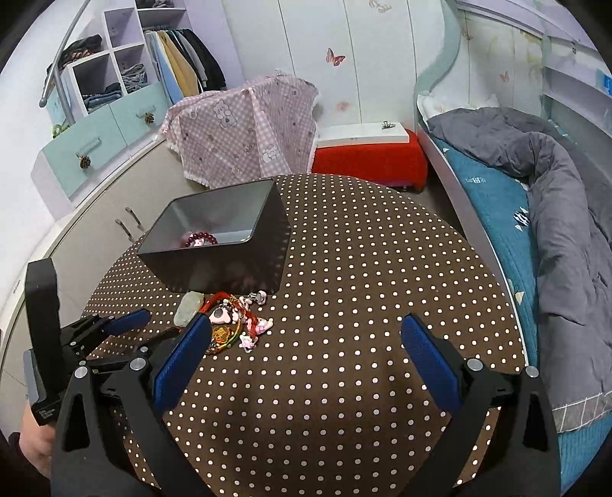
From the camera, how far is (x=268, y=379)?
6.24 inches

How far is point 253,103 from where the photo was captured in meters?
0.777

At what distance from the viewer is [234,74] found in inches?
46.61

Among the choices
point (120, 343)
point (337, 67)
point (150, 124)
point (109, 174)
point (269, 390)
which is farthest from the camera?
point (337, 67)

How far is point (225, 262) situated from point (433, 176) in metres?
1.633

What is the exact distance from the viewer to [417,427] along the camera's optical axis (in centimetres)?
10.9

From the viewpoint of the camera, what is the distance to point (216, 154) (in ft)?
3.180

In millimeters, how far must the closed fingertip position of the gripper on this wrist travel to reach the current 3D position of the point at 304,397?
70

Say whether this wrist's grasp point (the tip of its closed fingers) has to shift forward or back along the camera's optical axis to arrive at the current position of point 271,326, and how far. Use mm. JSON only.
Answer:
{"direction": "forward", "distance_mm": 62}

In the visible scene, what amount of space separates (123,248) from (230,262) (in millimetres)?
804

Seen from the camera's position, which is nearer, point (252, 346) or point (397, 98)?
point (252, 346)

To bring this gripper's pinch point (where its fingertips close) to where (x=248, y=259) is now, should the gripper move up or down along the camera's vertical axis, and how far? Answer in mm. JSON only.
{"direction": "up", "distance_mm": 29}

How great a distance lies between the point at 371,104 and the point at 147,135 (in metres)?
1.346

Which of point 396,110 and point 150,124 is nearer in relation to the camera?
point 150,124

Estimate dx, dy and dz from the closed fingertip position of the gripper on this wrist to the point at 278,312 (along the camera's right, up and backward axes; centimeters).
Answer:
(-2.4, -1.8, -7.0)

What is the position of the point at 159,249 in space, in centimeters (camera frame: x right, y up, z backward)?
(-16.6, 0.0, -23.4)

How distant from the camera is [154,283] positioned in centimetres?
26.1

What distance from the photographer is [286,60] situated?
1158 mm

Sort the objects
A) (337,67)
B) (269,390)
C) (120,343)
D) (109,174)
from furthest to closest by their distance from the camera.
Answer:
(337,67), (109,174), (120,343), (269,390)

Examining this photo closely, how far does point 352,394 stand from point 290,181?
297 mm

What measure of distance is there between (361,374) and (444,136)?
1228 millimetres

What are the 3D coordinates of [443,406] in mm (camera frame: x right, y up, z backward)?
(49, -55, -58)

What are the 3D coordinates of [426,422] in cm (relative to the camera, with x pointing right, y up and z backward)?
(8.1, -11.5, -11.0)

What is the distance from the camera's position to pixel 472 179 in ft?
2.346

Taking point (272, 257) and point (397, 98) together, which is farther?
point (397, 98)

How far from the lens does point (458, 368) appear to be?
2.45 inches

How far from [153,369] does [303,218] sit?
23.9 cm
